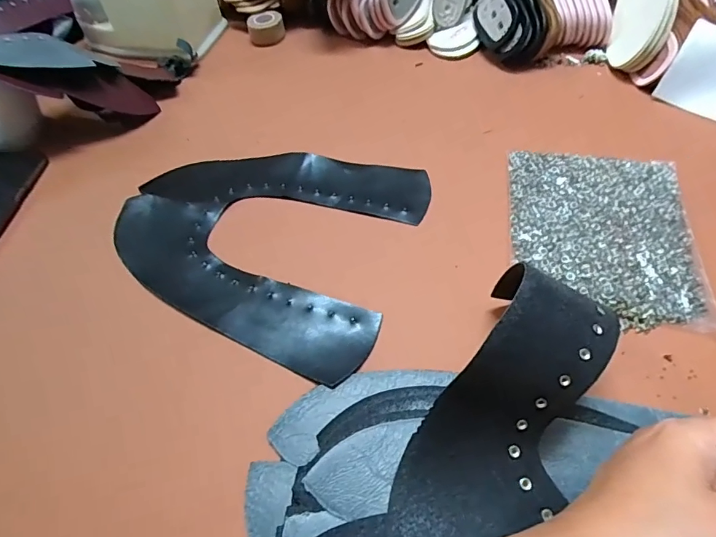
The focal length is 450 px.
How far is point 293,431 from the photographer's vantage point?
296 millimetres

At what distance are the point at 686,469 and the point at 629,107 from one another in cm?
42.4

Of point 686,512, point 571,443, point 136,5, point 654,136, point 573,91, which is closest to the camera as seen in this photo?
point 686,512

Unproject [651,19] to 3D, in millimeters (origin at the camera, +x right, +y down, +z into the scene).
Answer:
(322, -273, 491)

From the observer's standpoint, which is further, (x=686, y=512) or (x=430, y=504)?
(x=430, y=504)

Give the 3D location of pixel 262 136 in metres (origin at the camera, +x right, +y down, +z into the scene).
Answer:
(-0.107, -0.148, 0.502)

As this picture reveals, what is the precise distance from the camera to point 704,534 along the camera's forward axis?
0.560 feet

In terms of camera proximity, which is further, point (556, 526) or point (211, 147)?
point (211, 147)

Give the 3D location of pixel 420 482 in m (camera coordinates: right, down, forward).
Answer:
(0.034, 0.119, 0.250)

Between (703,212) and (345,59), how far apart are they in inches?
17.10

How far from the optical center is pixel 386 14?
0.571 m

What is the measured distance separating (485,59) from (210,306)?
1.455 ft

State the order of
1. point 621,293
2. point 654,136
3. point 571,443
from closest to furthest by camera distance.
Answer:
point 571,443
point 621,293
point 654,136

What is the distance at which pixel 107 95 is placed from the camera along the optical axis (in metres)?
0.499

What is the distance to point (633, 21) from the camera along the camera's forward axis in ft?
1.687

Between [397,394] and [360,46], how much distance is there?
1.582 feet

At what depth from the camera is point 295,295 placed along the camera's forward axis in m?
0.357

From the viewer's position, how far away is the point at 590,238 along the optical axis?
0.365m

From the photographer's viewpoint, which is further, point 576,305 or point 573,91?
point 573,91

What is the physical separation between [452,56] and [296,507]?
52.9cm

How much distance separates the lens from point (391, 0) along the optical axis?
56.4 cm

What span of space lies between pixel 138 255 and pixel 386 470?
0.940 ft

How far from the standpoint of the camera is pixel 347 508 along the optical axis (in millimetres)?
254
